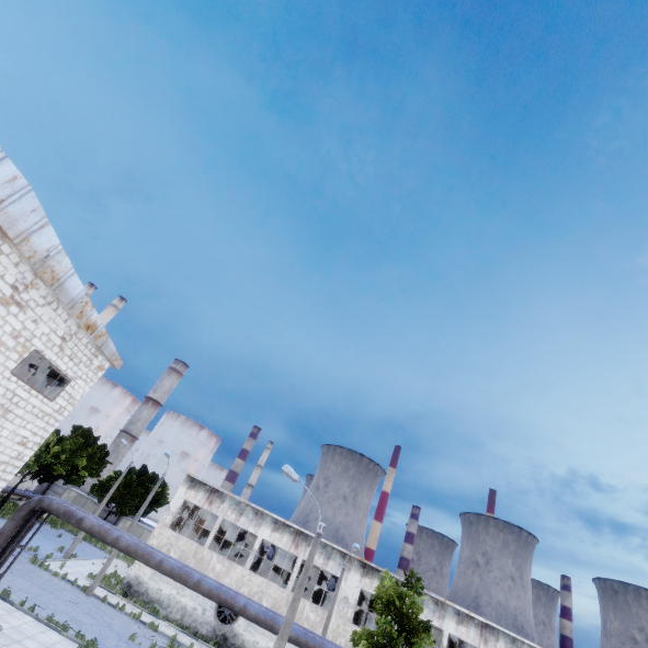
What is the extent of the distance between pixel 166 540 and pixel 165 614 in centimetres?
524

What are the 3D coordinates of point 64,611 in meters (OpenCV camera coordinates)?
(-15.64, 17.22, 21.53)

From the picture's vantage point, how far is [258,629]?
97.0ft

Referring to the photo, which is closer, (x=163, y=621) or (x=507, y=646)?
(x=163, y=621)

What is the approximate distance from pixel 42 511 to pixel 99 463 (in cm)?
3251

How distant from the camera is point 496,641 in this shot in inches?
1233

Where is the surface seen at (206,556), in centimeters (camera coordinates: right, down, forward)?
(-1043, 2053, 3164)

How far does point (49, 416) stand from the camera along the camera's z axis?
47.3 feet

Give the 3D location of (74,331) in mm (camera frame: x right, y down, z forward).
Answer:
(-9818, 278, 13745)

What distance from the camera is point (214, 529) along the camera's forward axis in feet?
107

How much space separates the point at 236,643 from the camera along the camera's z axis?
95.0 ft

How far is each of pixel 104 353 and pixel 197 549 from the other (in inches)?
979

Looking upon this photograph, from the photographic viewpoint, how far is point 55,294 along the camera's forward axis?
1195 centimetres

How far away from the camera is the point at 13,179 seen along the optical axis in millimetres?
9162

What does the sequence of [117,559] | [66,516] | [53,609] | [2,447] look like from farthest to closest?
[117,559] > [53,609] > [66,516] > [2,447]

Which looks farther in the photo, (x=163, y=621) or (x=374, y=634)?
(x=163, y=621)

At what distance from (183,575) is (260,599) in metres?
19.9

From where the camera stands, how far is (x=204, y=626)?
2921 cm

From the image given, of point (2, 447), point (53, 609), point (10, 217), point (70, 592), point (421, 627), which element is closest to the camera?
point (10, 217)

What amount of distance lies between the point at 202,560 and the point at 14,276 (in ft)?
100.0

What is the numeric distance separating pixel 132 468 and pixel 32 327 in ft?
186

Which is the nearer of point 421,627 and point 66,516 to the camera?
point 66,516

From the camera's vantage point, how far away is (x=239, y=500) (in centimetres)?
3425
